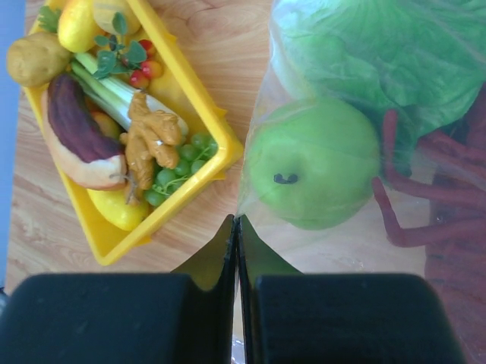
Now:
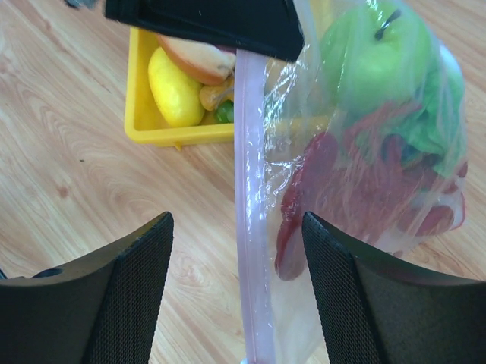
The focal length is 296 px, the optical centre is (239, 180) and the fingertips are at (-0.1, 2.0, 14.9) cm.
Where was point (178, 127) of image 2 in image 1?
[134, 228]
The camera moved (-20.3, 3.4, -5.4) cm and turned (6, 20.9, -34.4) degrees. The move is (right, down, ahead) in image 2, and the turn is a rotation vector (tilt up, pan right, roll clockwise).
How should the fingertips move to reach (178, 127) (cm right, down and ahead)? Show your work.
Same point in image 1: (134, 228)
Lens distortion: small
Without the rotation = (134, 228) rotated by (-6, -20.9, 34.4) degrees = (-32, 151)
Parallax in x = -32 − 178 = -210 px
Pixels from centre = -32 − 239 = -271 px
Depth = (focal length × move right − pixels from centre × move ahead) ÷ parallax = (296 × (-20.3) − (-271) × (-5.4)) ÷ (-210) = (-6008.8 − 1463.4) ÷ (-210) = -7472.2 ÷ (-210) = 35.6 cm
Right of the camera = (x − centre x) × depth ÷ focal length = (178 − 239) × 35.6 ÷ 296 = -7.3 cm
Down from the camera = (y − centre y) × depth ÷ focal length = (127 − 180) × 35.6 ÷ 296 = -6.4 cm
Offset = (right, down, depth) − fingertips = (-7.3, -6.4, 35.6) − (-0.1, 2.0, 14.9) = (-7.2, -8.4, 20.7) cm
Between the fingers? no
